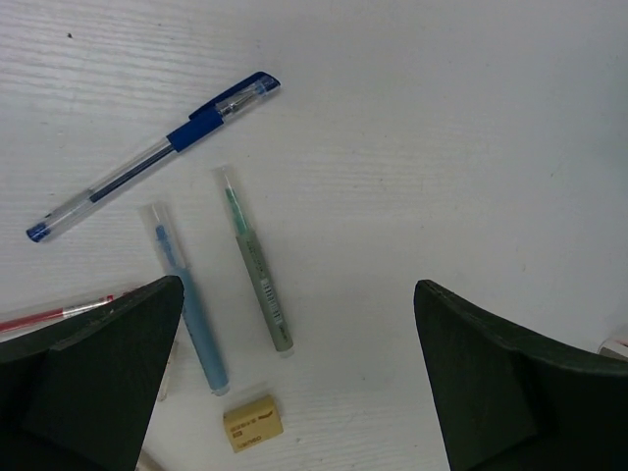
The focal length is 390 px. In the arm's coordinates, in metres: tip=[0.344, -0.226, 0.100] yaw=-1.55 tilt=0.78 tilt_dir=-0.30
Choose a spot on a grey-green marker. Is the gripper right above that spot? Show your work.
Grey-green marker: at (257, 275)
Spot straight below the gripper: (262, 252)
Offset right in the image ≈ -0.003 m
Offset up in the image ≈ -0.013 m
Image right, in the arm's axes = (cos(yaw), sin(yaw)) = (cos(-1.55), sin(-1.55)) = (0.021, -1.000)
Image up, in the arm's axes = (-sin(yaw), cos(yaw)) = (1.000, 0.021)
Move = offset right × image right + offset up × image up = -0.003 × (0.021, -1.000) + (-0.013) × (1.000, 0.021) = (-0.013, 0.003) m
New position = tip + move = (0.344, -0.226) + (-0.013, 0.003) = (0.331, -0.223) m
Length of the move = √((-0.013)² + 0.003²) = 0.013 m
Lined up (within 0.02 m)? 0.013 < 0.02, so yes
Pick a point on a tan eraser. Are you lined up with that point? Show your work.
Tan eraser: at (253, 423)
Spot straight below the gripper: (262, 252)
Offset right in the image ≈ -0.008 m
Offset up in the image ≈ -0.105 m
Image right, in the arm's axes = (cos(yaw), sin(yaw)) = (cos(-1.55), sin(-1.55)) = (0.021, -1.000)
Image up, in the arm's axes = (-sin(yaw), cos(yaw)) = (1.000, 0.021)
Move = offset right × image right + offset up × image up = -0.008 × (0.021, -1.000) + (-0.105) × (1.000, 0.021) = (-0.105, 0.006) m
New position = tip + move = (0.344, -0.226) + (-0.105, 0.006) = (0.239, -0.220) m
Length of the move = √((-0.105)² + 0.006²) = 0.105 m
Lined up (within 0.02 m)? 0.105 ≥ 0.02, so no
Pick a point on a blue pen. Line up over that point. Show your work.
Blue pen: at (146, 162)
Spot straight below the gripper: (262, 252)
Offset right in the image ≈ -0.059 m
Offset up in the image ≈ 0.049 m
Image right, in the arm's axes = (cos(yaw), sin(yaw)) = (cos(-1.55), sin(-1.55)) = (0.021, -1.000)
Image up, in the arm's axes = (-sin(yaw), cos(yaw)) = (1.000, 0.021)
Move = offset right × image right + offset up × image up = -0.059 × (0.021, -1.000) + 0.049 × (1.000, 0.021) = (0.048, 0.060) m
New position = tip + move = (0.344, -0.226) + (0.048, 0.060) = (0.392, -0.166) m
Length of the move = √(0.048² + 0.060²) = 0.077 m
Lined up already (within 0.02 m)? 0.077 ≥ 0.02, so no
